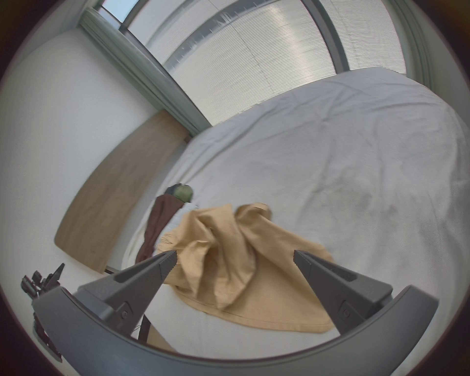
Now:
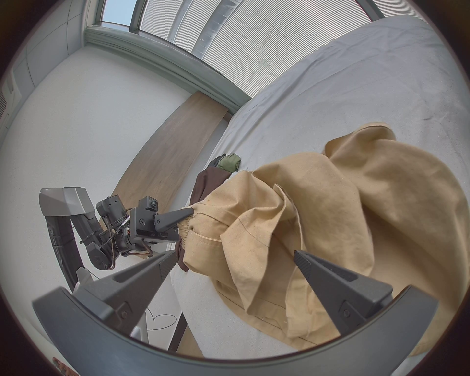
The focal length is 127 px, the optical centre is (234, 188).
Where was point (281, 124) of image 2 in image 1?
[226, 170]
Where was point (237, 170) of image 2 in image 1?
[190, 201]
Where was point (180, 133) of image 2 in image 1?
[140, 150]
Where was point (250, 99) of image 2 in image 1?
[209, 126]
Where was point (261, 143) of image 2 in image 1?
[210, 182]
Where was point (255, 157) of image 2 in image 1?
[204, 193]
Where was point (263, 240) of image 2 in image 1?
[201, 258]
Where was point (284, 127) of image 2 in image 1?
[228, 174]
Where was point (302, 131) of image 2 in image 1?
[237, 182]
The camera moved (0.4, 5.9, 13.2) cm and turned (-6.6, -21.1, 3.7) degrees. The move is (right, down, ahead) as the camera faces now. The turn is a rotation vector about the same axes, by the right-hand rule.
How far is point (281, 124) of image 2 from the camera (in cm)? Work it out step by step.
In image 1: (226, 170)
Lens distortion: too large to triangulate
Depth ≈ 34.7 cm
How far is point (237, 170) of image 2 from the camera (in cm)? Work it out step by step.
In image 1: (190, 201)
Lens distortion: small
Without the rotation = (190, 201) rotated by (6.6, 21.1, -3.7) degrees = (239, 187)
Disparity in y = 187 - 170 = 17 px
Pixels from centre = 187 - 188 = -1 px
Depth = (focal length × move down - pixels from centre × move ahead) / disparity = (127 × 5.9 - (-1) × 13.2) / 17 = (749.3 - (-13.2)) / 17 = 762.5 / 17 = 44.9 cm
